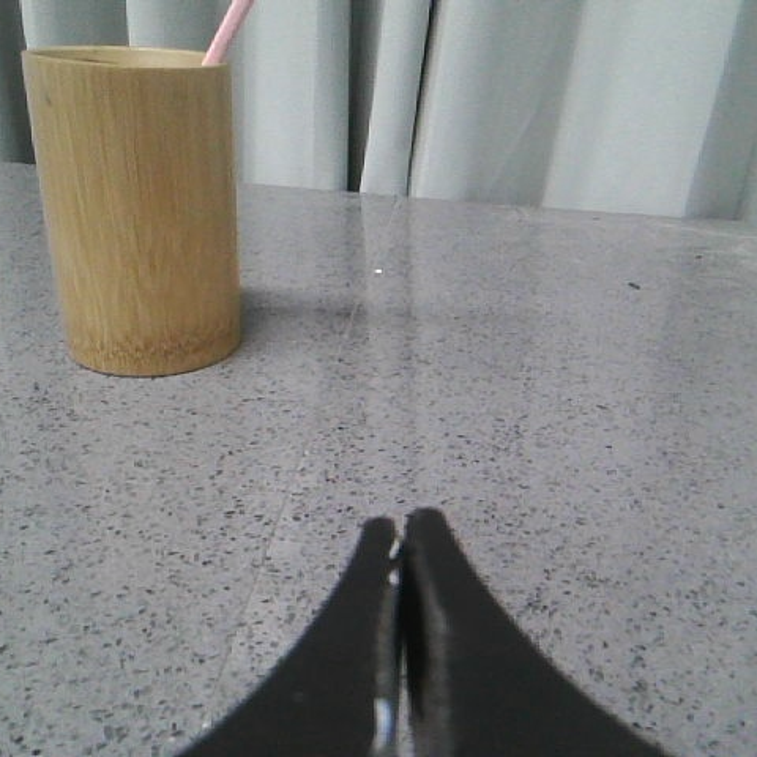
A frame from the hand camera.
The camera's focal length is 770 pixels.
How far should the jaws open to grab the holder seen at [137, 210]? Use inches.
2.9 inches

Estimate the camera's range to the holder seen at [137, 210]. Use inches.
12.0 inches

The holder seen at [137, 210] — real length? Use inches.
5.8 inches

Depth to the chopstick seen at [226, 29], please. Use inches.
12.3 inches

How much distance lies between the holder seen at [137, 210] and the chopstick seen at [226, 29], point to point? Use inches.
3.2 inches

